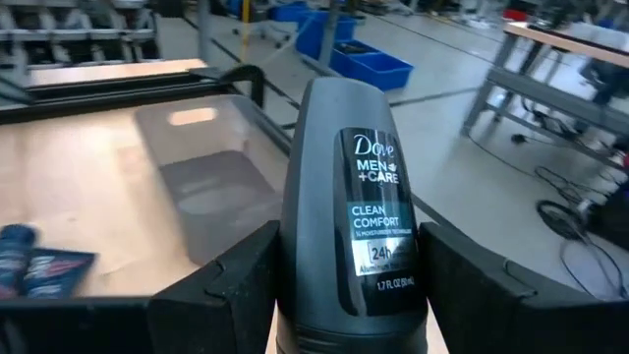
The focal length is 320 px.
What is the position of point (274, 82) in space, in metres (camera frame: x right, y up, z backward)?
(-0.354, 0.822, -2.709)

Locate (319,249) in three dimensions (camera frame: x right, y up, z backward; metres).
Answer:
(0.001, -0.018, -0.082)

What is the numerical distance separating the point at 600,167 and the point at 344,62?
86.67 inches

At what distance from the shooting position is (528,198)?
1990 millimetres

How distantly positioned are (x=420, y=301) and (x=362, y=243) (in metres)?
0.02

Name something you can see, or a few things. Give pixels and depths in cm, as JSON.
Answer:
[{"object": "dark deodorant", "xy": [349, 197], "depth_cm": 8.4}]

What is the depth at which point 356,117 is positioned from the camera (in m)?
0.09

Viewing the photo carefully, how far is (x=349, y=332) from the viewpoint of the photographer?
76mm

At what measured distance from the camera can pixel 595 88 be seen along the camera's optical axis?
208.9 cm

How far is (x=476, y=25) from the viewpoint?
17.270 ft

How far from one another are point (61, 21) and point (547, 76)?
10.600 ft

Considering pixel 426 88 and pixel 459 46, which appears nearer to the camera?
pixel 426 88

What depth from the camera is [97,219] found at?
1.094ft

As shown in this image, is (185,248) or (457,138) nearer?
(185,248)

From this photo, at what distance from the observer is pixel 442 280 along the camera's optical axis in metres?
0.08

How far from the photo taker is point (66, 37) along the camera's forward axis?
1729 millimetres

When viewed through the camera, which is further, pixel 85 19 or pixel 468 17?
pixel 468 17

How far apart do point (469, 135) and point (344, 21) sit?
148.0 centimetres
